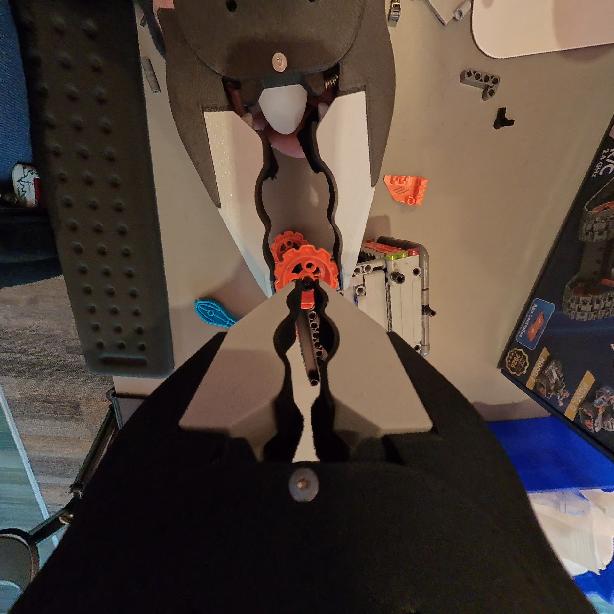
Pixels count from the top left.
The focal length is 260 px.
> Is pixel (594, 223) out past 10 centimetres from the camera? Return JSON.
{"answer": true}
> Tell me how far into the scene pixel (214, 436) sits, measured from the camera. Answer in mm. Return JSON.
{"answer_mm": 62}
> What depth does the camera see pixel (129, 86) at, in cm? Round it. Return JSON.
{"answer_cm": 22}
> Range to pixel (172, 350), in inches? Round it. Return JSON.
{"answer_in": 13}
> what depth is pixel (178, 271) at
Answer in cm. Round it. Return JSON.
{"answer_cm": 29}
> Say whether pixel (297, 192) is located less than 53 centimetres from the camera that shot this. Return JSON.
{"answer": true}
